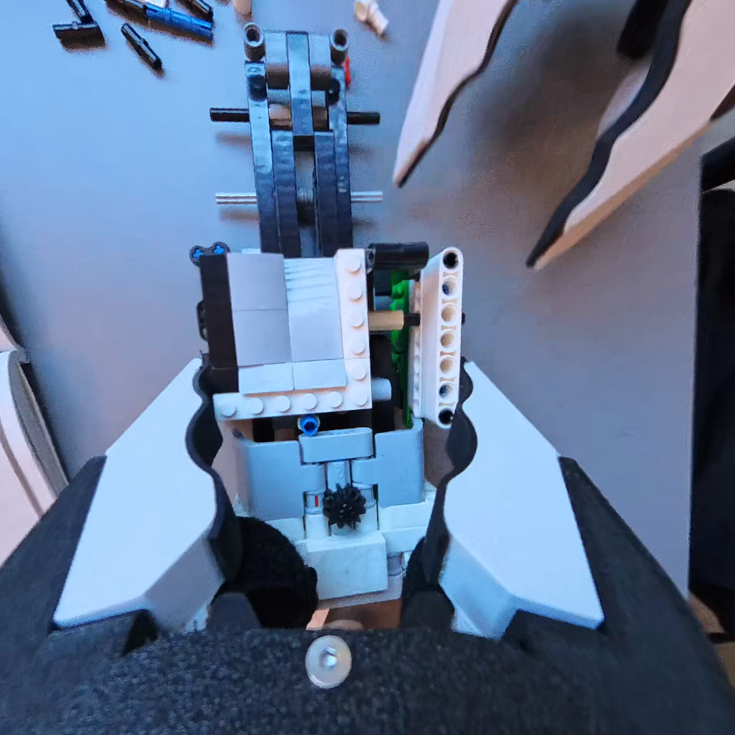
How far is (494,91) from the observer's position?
0.206m

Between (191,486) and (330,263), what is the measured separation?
0.077m

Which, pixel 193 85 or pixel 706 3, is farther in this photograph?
pixel 193 85

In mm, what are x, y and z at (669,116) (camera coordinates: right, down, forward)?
(95, -80, 138)

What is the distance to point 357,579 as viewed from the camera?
0.110 meters

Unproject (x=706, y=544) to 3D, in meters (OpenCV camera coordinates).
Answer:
(0.284, 0.152, 0.337)

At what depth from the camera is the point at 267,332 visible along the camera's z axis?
11.2 cm

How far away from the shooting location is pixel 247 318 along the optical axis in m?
0.110

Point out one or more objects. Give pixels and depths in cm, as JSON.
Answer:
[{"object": "small black gear", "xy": [344, 505], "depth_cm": 11.1}, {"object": "lego model", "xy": [299, 333], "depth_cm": 11.5}]

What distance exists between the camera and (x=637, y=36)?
0.161m

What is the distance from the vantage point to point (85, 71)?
0.149 m

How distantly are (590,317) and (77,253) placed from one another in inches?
10.10

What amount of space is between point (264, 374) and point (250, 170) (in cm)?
10.8

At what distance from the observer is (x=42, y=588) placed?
5.4 centimetres

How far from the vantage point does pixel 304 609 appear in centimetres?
9.0

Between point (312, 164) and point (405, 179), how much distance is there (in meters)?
0.042

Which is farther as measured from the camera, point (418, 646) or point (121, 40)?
point (121, 40)

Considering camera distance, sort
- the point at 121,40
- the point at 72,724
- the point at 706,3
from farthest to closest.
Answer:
the point at 121,40 > the point at 706,3 > the point at 72,724
